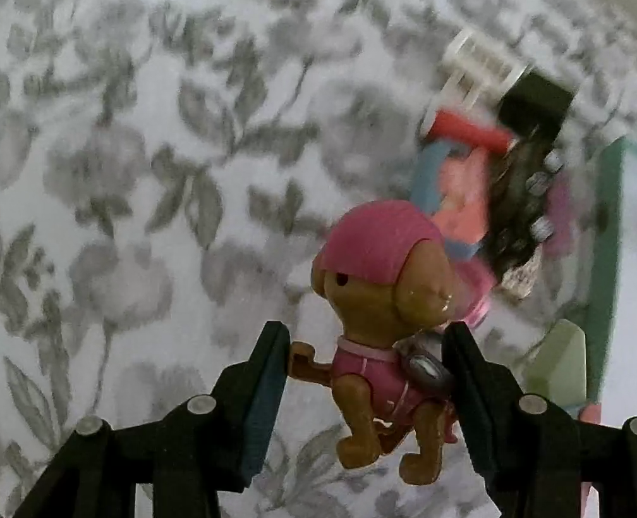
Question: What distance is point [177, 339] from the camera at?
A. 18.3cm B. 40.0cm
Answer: A. 18.3cm

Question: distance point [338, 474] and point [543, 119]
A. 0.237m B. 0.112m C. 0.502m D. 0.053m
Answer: A. 0.237m

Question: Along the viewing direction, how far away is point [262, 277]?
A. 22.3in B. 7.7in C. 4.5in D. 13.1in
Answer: B. 7.7in

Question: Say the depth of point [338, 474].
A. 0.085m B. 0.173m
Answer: B. 0.173m

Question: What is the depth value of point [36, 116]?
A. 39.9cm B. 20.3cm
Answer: B. 20.3cm

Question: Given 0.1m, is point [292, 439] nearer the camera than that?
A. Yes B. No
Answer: B. No

